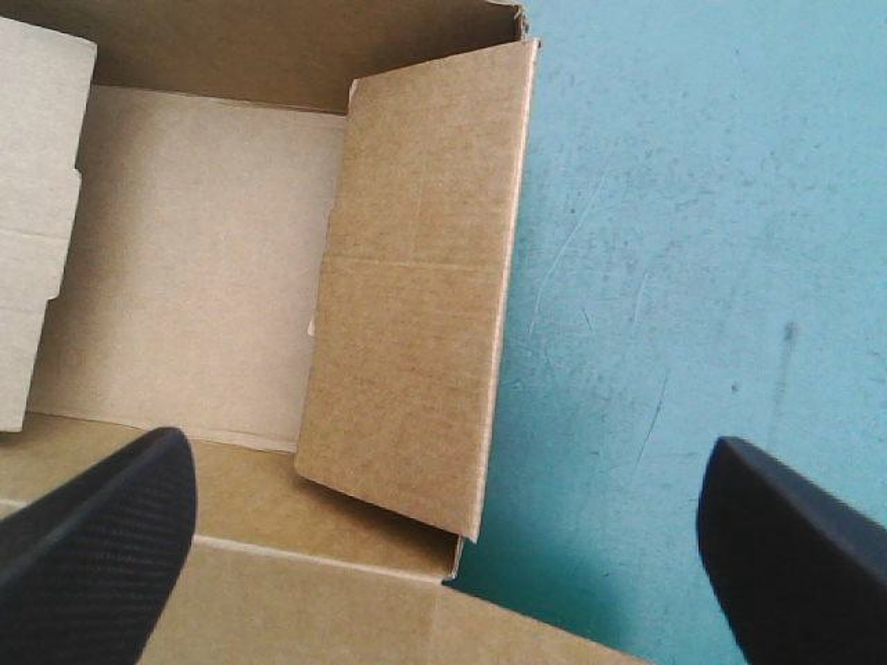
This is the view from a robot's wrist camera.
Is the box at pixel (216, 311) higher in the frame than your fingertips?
Yes.
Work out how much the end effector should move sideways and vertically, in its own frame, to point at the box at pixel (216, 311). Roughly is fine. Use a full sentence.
The in-plane displacement from the gripper axis to the box at pixel (216, 311) amounts to 12 centimeters to the left and 6 centimeters down.
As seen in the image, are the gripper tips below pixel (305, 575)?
No.
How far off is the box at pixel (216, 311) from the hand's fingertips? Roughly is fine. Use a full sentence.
The Euclidean distance from the gripper fingertips to the box at pixel (216, 311) is 26 centimeters.
